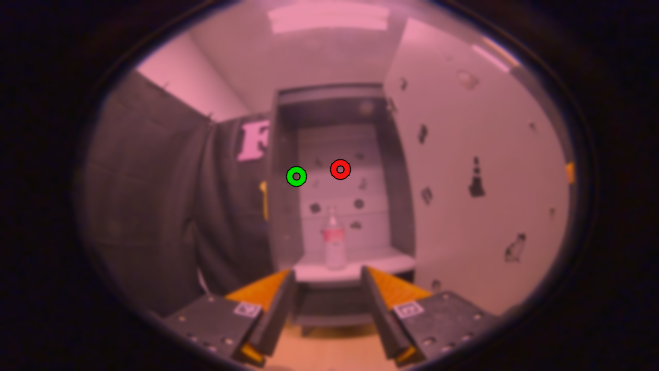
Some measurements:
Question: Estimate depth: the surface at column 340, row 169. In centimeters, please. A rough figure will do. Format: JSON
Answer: {"value_cm": 71}

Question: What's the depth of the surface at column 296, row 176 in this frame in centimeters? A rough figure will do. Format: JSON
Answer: {"value_cm": 66}

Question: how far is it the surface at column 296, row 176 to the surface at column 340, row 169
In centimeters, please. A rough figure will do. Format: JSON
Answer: {"value_cm": 19}

